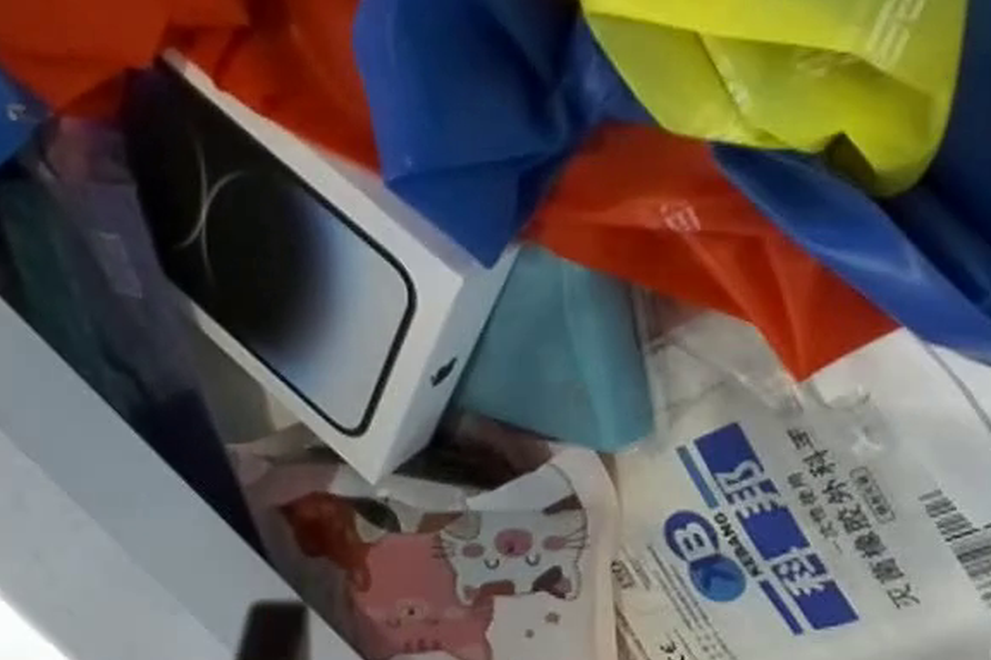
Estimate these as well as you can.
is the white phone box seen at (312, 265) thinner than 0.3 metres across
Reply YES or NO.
YES
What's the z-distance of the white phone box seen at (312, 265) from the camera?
Its depth is about 0.390 metres.
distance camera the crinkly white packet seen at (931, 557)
The camera is 0.387 metres from the crinkly white packet seen at (931, 557).
